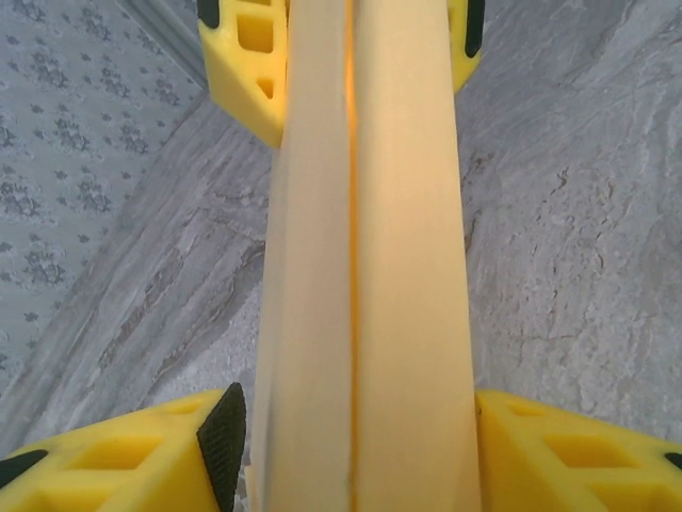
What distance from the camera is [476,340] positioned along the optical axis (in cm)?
17.2

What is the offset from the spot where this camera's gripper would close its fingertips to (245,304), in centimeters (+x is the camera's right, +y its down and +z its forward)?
(-6.9, -0.3, 18.7)

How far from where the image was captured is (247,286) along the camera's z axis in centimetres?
29.1

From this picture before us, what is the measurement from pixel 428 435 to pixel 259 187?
32.0 cm

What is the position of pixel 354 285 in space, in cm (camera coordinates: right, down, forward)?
(0.2, 0.6, 8.3)

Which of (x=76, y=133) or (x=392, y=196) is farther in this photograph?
(x=76, y=133)

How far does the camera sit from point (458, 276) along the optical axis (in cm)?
8.5

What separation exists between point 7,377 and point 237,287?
0.366m

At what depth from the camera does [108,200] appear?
58.6 cm

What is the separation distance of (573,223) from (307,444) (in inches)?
5.90

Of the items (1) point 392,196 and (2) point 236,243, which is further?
(2) point 236,243

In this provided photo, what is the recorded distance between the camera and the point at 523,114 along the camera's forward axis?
229 mm

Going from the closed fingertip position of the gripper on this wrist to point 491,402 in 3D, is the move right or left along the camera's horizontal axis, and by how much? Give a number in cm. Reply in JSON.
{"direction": "right", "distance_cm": 2.7}

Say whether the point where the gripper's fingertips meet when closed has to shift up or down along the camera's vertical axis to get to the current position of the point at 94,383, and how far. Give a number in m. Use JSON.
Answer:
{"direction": "down", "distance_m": 0.069}

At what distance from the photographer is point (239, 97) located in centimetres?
13.0

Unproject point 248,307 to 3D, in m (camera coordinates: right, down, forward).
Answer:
(-0.064, 0.034, 0.276)

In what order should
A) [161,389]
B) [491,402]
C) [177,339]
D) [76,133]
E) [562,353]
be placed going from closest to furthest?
[491,402]
[562,353]
[161,389]
[177,339]
[76,133]

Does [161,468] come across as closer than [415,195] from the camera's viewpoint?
Yes

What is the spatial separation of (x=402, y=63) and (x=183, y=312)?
0.278 m

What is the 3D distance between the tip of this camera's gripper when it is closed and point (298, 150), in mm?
64

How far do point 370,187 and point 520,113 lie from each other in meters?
0.182

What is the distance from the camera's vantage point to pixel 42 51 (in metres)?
0.549

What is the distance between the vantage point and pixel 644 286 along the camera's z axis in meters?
0.146

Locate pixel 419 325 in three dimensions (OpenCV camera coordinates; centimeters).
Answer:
(1.4, 1.3, 8.0)

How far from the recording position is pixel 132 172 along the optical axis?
0.621 m

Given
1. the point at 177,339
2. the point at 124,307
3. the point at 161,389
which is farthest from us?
the point at 124,307

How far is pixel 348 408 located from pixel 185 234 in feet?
1.199
